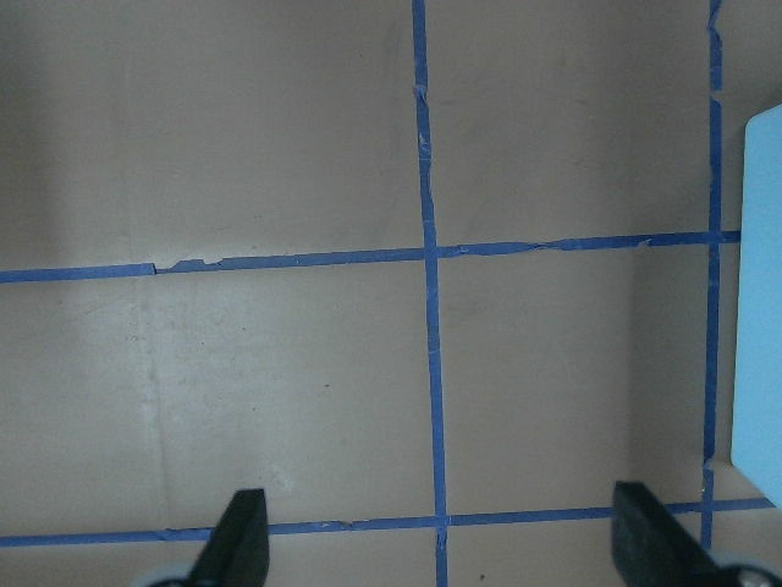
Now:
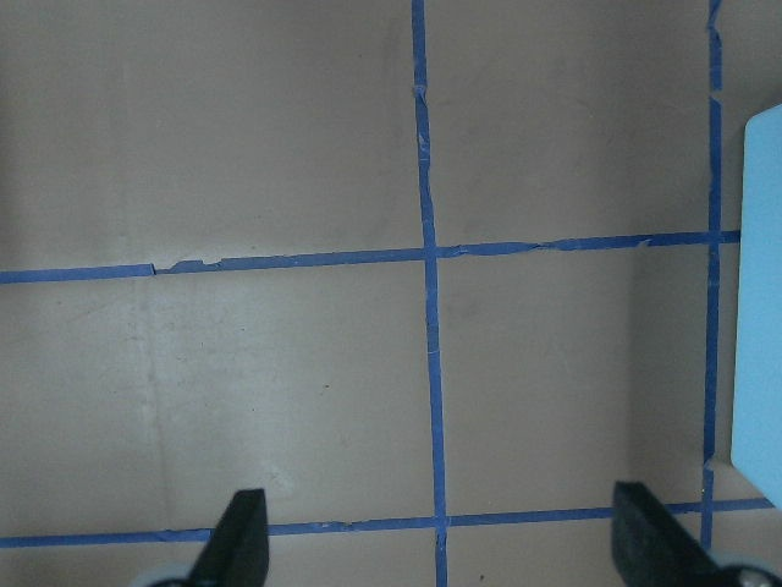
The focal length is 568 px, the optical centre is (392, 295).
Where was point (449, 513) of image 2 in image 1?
[449, 512]
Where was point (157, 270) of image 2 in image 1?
[157, 270]
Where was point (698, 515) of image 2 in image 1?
[698, 515]
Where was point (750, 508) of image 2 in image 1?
[751, 508]
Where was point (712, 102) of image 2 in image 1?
[713, 102]
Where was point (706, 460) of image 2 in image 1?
[706, 460]
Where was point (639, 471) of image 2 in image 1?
[639, 471]
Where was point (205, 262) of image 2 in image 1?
[206, 261]
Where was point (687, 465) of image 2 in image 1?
[687, 465]
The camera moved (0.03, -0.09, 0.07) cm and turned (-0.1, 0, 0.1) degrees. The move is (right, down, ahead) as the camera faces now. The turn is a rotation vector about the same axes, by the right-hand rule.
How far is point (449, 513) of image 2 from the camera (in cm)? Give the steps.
Match in image 1: (449, 512)
Lens distortion: small
With the camera's turn undone = (449, 512) rotated by (0.1, 0, -0.1) degrees = (449, 511)
Disparity in y = 511 - 513 = -2 px, too small to triangulate
Estimated depth ~ 51.2 cm
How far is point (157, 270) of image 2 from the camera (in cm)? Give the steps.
Match in image 1: (157, 270)
Lens distortion: small
With the camera's turn undone = (157, 270) rotated by (0.1, 0, -0.1) degrees = (157, 269)
Disparity in y = 269 - 270 = -1 px, too small to triangulate
Estimated depth ~ 47.7 cm
